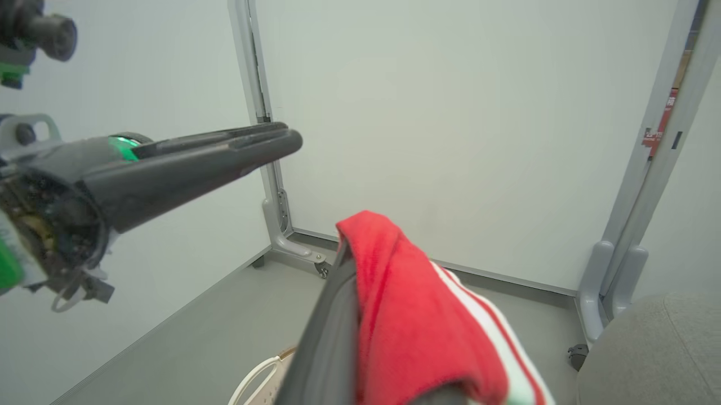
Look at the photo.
Can you tell how much farther the camera is from the surface at (286, 274) than from the surface at (449, 157)?
(A) 9.4 cm (B) 23.7 cm (C) 37.5 cm (D) 14.9 cm
Answer: (B)
Find the distance between the surface at (147, 214) and the camera.
(A) 6.8 cm (B) 4.0 cm (C) 11.8 cm (D) 2.3 cm
Answer: (C)
I want to know how far the surface at (205, 212) is from the surface at (74, 235).
(A) 69.0 cm (B) 115.2 cm
Answer: (A)
How much distance separates the camera from the surface at (74, 235)?
(A) 18.0 cm (B) 10.3 cm (C) 31.5 cm (D) 5.9 cm
Answer: (B)
